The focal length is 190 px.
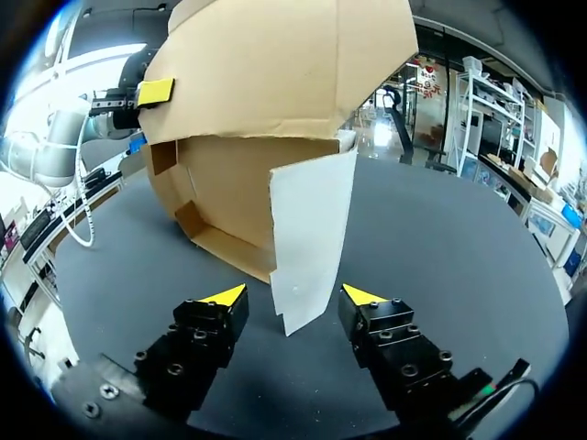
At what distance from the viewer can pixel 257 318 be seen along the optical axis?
14.6 centimetres

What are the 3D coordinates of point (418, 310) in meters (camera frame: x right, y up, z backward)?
(0.113, -0.082, -0.137)

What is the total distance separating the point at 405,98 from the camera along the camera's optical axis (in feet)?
7.435

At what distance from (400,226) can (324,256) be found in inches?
7.61

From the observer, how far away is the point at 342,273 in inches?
7.25

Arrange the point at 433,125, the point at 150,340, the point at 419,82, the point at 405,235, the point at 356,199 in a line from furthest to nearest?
the point at 433,125
the point at 419,82
the point at 356,199
the point at 405,235
the point at 150,340

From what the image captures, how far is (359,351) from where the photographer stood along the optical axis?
0.072 meters

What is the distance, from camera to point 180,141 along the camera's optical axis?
183mm

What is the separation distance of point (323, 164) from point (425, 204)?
31.7cm

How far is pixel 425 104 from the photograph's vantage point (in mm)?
2363

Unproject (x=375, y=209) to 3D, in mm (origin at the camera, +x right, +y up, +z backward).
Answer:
(124, 17, -281)

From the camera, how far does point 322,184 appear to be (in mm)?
67

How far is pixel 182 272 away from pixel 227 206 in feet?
0.305

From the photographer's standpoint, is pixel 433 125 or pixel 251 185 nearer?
pixel 251 185

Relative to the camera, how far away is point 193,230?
0.778 ft

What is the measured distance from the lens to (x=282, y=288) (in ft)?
0.308

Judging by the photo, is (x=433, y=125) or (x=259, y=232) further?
(x=433, y=125)

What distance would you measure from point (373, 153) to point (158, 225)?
3.614 metres

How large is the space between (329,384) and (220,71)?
219 millimetres

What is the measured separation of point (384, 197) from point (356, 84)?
281mm

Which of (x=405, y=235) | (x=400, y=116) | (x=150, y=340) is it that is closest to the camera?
(x=150, y=340)

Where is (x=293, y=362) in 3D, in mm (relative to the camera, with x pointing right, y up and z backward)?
(-1, -104, -113)

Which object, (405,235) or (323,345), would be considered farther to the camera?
(405,235)
